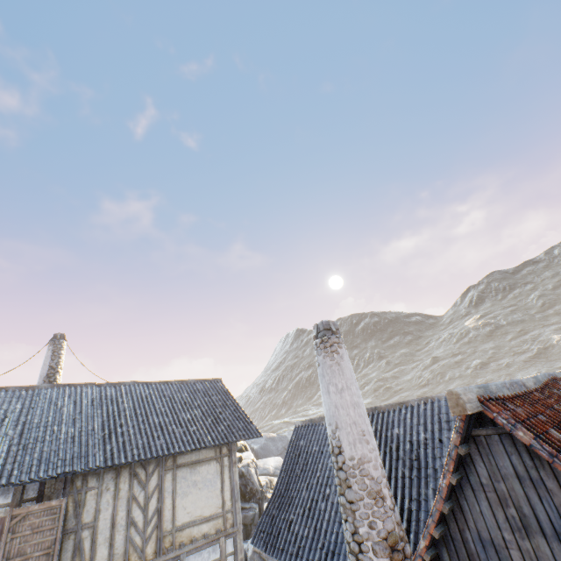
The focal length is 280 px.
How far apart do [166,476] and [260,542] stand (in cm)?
382

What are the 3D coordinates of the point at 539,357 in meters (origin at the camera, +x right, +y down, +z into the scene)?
(43.69, 12.94, 47.31)

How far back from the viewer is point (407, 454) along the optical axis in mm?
6793

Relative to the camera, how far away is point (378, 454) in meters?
5.57

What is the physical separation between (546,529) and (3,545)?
11.3m

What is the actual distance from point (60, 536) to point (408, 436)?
9.46 meters

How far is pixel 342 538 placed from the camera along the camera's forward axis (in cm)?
649

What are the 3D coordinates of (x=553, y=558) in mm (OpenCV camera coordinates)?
(3295, 3358, 3385)

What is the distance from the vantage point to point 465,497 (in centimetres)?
415

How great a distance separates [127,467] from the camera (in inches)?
362

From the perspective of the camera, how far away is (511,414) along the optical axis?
13.1ft

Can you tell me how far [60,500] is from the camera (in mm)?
7715

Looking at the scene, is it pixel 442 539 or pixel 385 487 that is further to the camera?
pixel 385 487

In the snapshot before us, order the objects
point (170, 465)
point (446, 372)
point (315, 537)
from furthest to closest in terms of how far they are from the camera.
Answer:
point (446, 372), point (170, 465), point (315, 537)

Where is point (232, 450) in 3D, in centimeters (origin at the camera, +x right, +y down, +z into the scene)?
(-195, 692, 1144)

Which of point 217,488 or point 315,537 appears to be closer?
point 315,537

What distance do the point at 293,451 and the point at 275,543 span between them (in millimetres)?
2645

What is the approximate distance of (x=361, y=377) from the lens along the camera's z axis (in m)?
79.4

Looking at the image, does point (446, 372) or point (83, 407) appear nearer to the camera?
point (83, 407)

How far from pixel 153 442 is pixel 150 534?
253 cm

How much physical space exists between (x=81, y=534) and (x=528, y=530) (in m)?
10.6

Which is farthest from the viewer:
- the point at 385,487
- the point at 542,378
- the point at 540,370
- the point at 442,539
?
the point at 540,370

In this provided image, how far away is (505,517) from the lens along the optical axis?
3779mm
